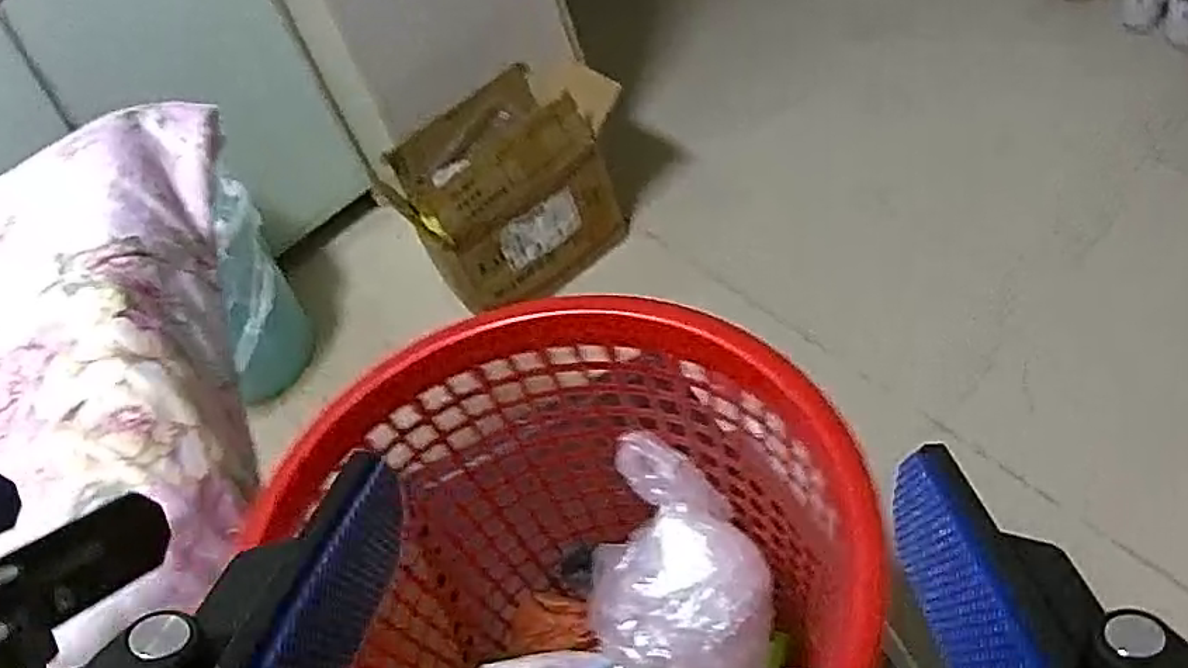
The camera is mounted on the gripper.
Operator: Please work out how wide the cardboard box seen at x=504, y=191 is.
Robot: roughly 30.1 cm
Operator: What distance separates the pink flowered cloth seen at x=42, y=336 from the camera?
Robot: roughly 34.6 cm
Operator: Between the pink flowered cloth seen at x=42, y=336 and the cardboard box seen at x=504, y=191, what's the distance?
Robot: roughly 81.6 cm
